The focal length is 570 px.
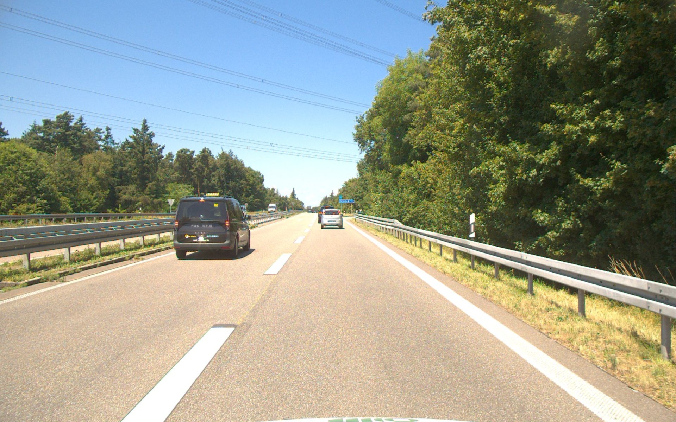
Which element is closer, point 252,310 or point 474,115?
point 252,310

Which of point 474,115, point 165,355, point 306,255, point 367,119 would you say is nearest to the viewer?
point 165,355

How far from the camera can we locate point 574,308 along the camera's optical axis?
867 cm

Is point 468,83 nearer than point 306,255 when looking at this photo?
Yes

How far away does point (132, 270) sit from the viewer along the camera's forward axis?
14540 millimetres

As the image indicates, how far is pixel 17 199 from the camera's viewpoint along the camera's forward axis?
240 ft

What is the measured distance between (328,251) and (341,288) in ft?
34.7

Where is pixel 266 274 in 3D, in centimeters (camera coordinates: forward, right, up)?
(1386, -188, -155)

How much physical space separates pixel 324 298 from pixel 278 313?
5.29 feet

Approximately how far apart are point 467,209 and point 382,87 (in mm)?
30563

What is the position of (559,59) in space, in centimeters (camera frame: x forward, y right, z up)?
(1091, 414, 272)

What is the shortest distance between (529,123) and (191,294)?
872 cm

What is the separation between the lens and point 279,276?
13379mm

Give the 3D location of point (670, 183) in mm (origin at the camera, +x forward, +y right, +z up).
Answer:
(9156, 5265, 365)

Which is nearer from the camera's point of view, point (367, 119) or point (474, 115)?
point (474, 115)

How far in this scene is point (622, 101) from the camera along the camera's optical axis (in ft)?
30.6

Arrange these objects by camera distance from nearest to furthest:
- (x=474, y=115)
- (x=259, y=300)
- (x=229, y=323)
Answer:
(x=229, y=323) → (x=259, y=300) → (x=474, y=115)

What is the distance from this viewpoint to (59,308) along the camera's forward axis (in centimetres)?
886

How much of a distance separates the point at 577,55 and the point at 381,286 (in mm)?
5707

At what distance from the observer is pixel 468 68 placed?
1468 centimetres

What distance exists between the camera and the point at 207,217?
15.2 meters

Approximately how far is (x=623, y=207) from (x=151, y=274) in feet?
34.4

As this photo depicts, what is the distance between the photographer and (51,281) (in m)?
11.6
